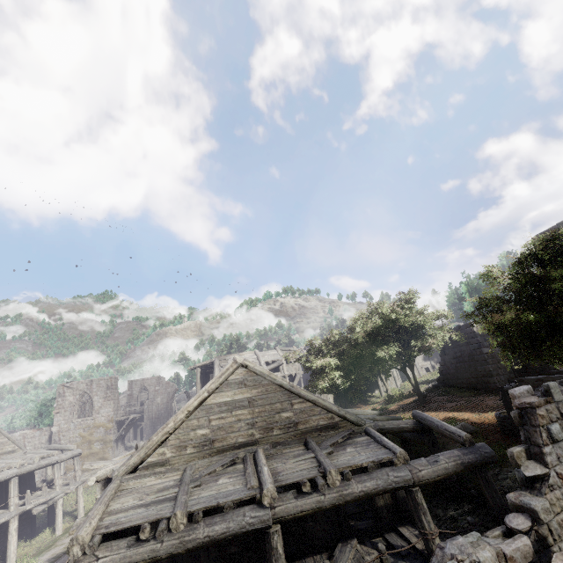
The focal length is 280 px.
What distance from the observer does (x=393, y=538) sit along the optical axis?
8.78 m

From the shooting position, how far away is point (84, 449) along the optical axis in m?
31.5

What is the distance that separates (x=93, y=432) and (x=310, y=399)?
111 ft

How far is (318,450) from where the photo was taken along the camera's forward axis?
29.6ft

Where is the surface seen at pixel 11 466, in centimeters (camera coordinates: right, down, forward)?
(-1700, 1168, 1775)

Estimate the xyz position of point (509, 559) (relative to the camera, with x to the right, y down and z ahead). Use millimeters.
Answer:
(4691, 5722, 5785)

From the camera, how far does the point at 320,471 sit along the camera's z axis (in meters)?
8.06

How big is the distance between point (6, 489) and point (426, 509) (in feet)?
88.5

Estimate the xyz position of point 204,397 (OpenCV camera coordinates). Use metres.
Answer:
(-2.76, 4.14, 10.08)

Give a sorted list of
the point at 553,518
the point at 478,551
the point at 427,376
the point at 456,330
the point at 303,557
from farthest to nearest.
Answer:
the point at 427,376
the point at 456,330
the point at 303,557
the point at 553,518
the point at 478,551

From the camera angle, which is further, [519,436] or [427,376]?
[427,376]

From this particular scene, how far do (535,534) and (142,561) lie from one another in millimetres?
8819

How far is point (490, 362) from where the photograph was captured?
2116 centimetres

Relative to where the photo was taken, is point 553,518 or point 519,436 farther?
point 519,436

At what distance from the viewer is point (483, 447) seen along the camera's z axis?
883 centimetres

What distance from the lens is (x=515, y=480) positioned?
9.45 metres

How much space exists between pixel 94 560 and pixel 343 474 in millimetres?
6280

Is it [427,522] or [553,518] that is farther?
[427,522]

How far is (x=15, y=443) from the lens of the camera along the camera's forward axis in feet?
68.6

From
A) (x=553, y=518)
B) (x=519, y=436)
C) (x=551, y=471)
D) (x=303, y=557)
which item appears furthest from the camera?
(x=519, y=436)

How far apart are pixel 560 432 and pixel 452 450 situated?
9.06 ft

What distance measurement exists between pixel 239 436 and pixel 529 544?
7.80 meters

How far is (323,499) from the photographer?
24.8 ft
